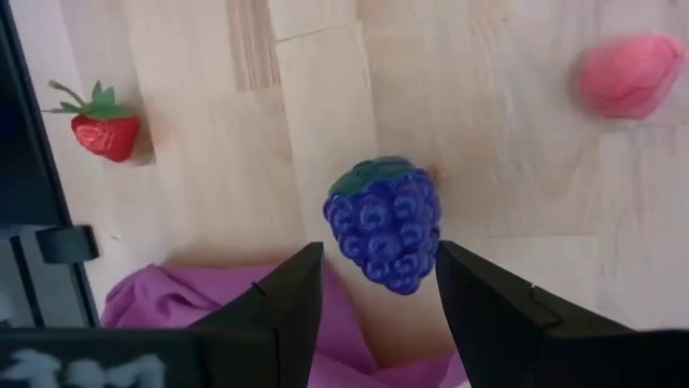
* **camera-to-spot at [630, 209] distance:** 15 cm
* **camera depth of the spot at [448, 254]:** 9 cm
* **the spot at [299, 331] depth:** 7 cm
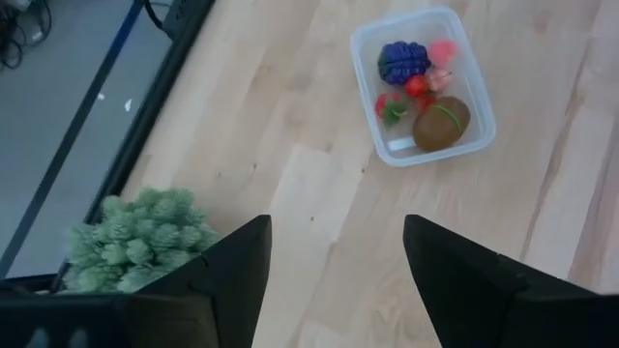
* **camera-to-spot at [438, 186] distance:** 36 cm
* **camera depth of the spot at [351, 323]:** 35 cm
* **the spot at [359, 326] depth:** 35 cm
